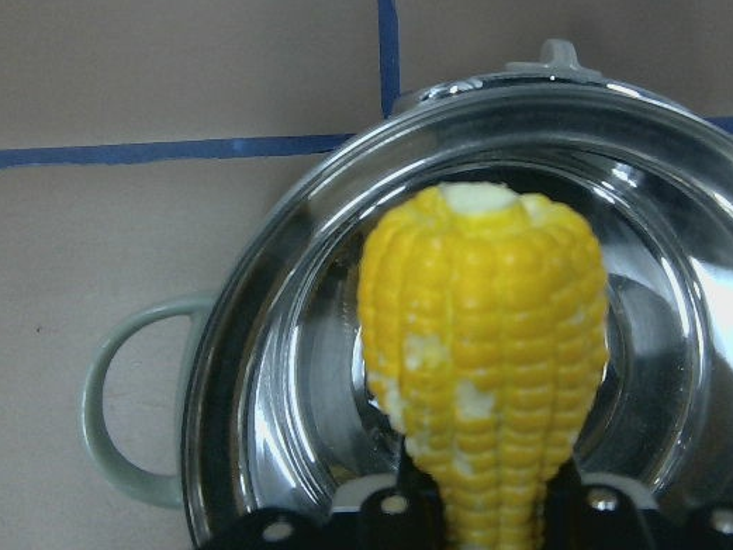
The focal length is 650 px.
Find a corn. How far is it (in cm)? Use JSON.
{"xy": [481, 286], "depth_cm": 10.8}
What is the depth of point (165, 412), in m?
0.338
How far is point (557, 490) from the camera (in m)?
0.117
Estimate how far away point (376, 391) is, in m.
0.119
